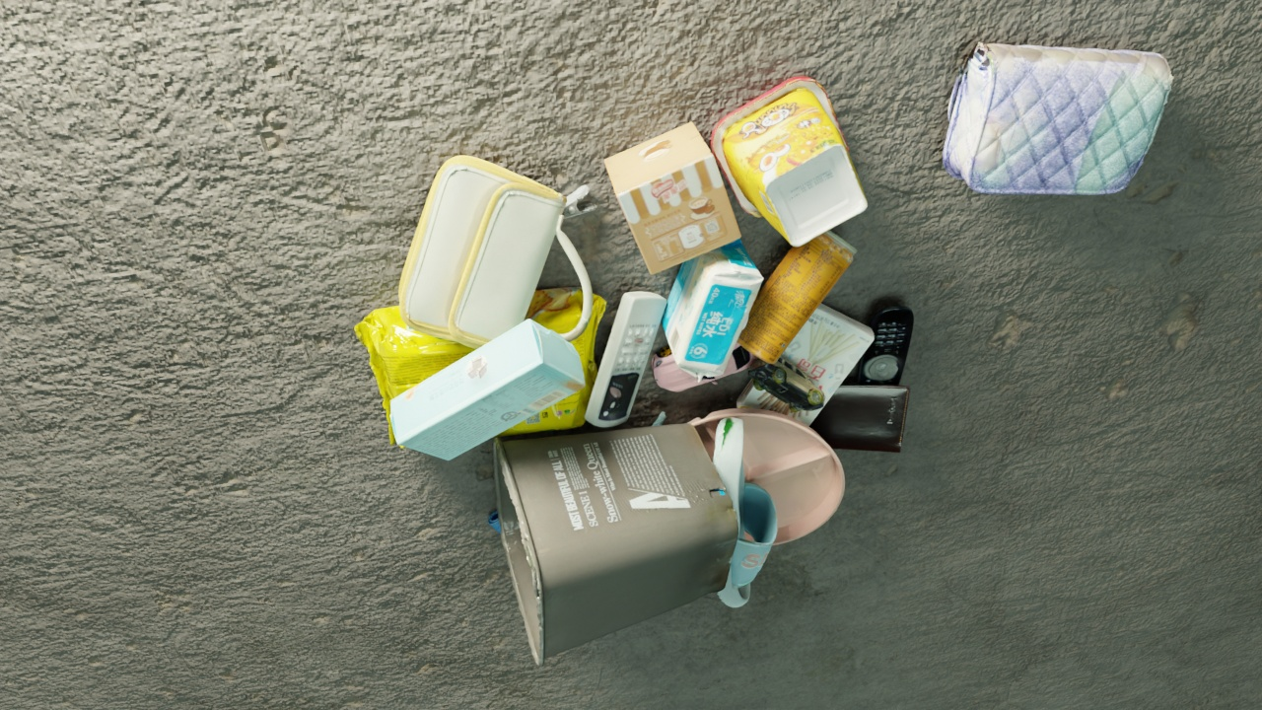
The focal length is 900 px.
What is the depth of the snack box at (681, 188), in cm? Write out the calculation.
Edge pixels: (648, 139), (698, 256)
True span ≈ 11.9 cm
Span in the image = √((698 - 648)² + (256 - 139)²) = 127 px
Depth = focal length × true span / span in the image = 900 × 11.9 / 127 = 84.3 cm
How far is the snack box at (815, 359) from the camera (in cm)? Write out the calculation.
Edge pixels: (736, 404), (872, 329)
True span ≈ 17.4 cm
Span in the image = √((872 - 736)² + (404 - 329)²) = 155 px
Depth = focal length × true span / span in the image = 900 × 17.4 / 155 = 101.0 cm
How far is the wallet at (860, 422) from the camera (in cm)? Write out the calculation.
Edge pixels: (810, 425), (904, 425)
True span ≈ 11.2 cm
Span in the image = 904 - 810 = 94 px
Depth = focal length × true span / span in the image = 900 × 11.2 / 94 = 107.2 cm
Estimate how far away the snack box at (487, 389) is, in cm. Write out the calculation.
Edge pixels: (396, 443), (574, 346)
True span ≈ 19.0 cm
Span in the image = √((574 - 396)² + (443 - 346)²) = 203 px
Depth = focal length × true span / span in the image = 900 × 19.0 / 203 = 84.2 cm
